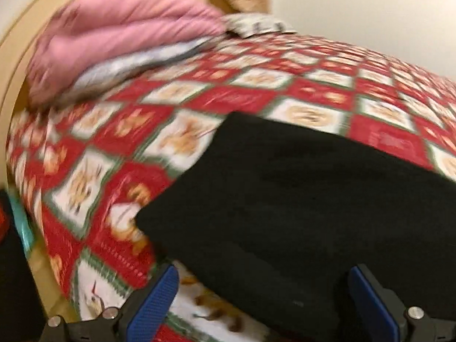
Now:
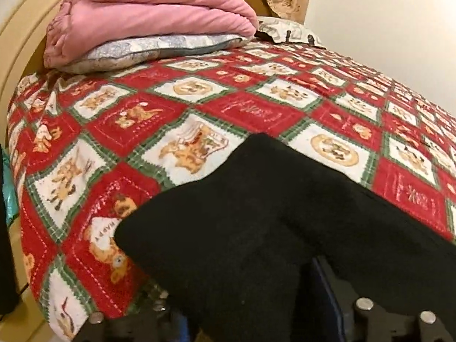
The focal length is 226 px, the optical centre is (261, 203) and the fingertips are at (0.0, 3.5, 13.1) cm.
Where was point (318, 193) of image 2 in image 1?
[299, 149]
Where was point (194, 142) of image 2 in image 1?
[186, 132]
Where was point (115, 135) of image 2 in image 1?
[117, 142]
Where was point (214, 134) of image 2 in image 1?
[202, 122]
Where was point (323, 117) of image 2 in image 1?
[297, 91]
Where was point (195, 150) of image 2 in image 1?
[188, 138]
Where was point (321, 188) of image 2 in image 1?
[301, 145]
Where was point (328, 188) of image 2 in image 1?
[307, 144]
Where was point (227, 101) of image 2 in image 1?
[208, 96]
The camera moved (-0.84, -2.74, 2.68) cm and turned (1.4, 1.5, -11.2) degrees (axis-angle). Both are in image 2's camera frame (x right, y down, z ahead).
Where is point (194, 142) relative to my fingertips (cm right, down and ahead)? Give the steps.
Same point in image 1: (186, 132)
Lens distortion: too large to triangulate
Depth: about 18.1 cm
Right of the camera: about -5.7 cm
Down from the camera: about -5.2 cm
From the fingertips = (right, down, depth) - fingertips = (-5.7, -5.2, 18.1) - (0.0, 3.5, 13.1) = (-5.7, -8.7, 5.0) cm
Would closing now pinch that exact spot? no
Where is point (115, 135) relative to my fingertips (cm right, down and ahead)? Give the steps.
Same point in image 1: (117, 142)
Lens distortion: too large to triangulate
Depth: about 18.0 cm
Right of the camera: about -14.2 cm
Down from the camera: about -6.7 cm
From the fingertips = (right, down, depth) - fingertips = (-14.2, -6.7, 18.0) - (0.0, 3.5, 13.1) = (-14.2, -10.2, 4.9) cm
Would closing now pinch that exact spot? no
